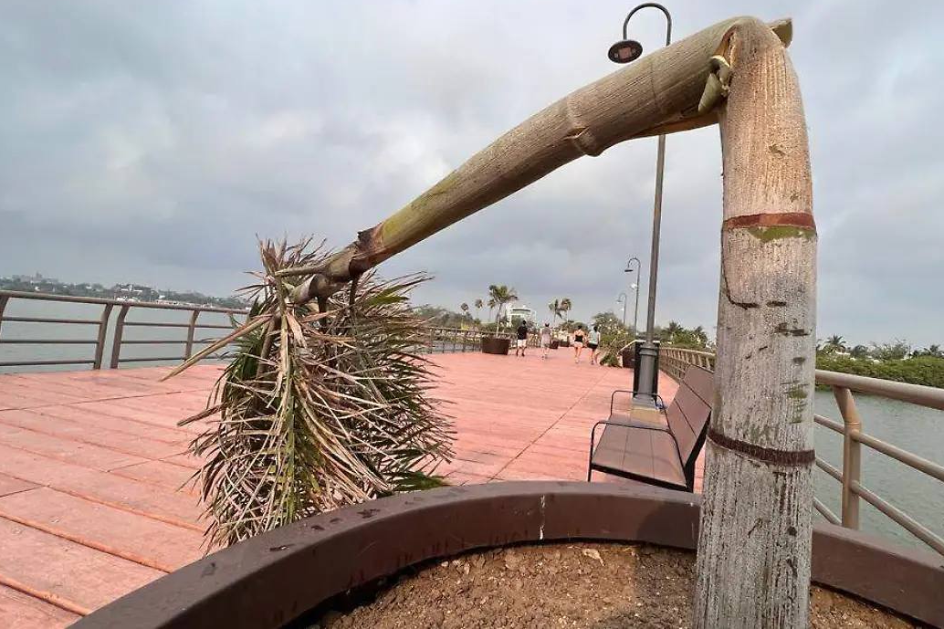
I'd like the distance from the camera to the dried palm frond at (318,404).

~174.3 centimeters

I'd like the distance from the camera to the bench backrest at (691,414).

~322.7 centimeters

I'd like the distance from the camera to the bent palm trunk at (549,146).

~136.8 centimeters

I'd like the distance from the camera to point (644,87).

~128.7 centimeters

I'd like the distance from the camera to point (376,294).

~217.1 centimeters

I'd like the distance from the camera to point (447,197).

~152.3 centimeters

